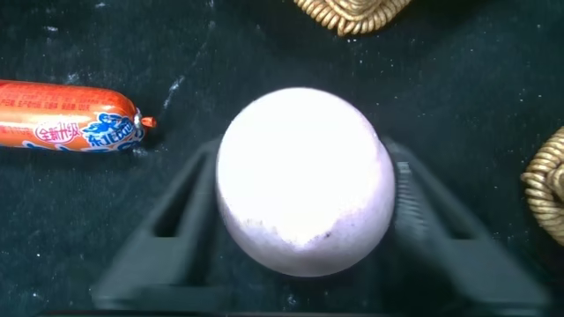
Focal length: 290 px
Checking the point at column 163, row 280 against the point at column 330, row 23, the one with less depth is the point at column 163, row 280.
Checking the point at column 325, row 103 against the point at column 110, row 33, the one with less depth is the point at column 325, row 103.
Checking the point at column 334, row 266 against the point at column 375, row 19, the one with less depth is the point at column 334, row 266.
The camera sees the point at column 92, row 147 at a depth of 120 millimetres.
The direct distance between the point at column 334, row 266 and the point at column 110, row 33 works out to 151 millimetres.
